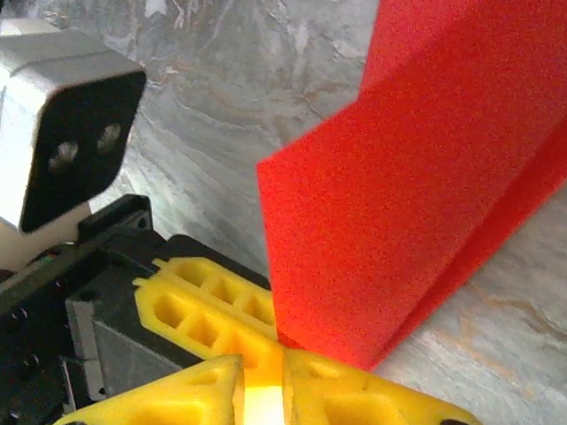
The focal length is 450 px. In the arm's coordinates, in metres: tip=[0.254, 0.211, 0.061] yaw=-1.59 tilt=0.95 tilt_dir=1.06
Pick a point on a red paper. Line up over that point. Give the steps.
Red paper: at (473, 116)
Spot straight below the gripper: (384, 330)
Offset right in the image ≈ 0.024 m
Offset up in the image ≈ 0.053 m
Image right, in the arm's axes = (cos(yaw), sin(yaw)) = (cos(-1.59), sin(-1.59)) = (-0.019, -1.000)
Image up, in the arm's axes = (-sin(yaw), cos(yaw)) = (1.000, -0.019)
Move = offset right * image right + offset up * image up = 0.024 * (-0.019, -1.000) + 0.053 * (1.000, -0.019) = (0.053, -0.025) m
Goal = tip + move = (0.254, 0.211) + (0.053, -0.025) = (0.307, 0.186) m
Distance to move = sqrt(0.053^2 + (-0.025)^2) = 0.059 m
Lined up already (within 0.02 m)? 0.059 >= 0.02, so no
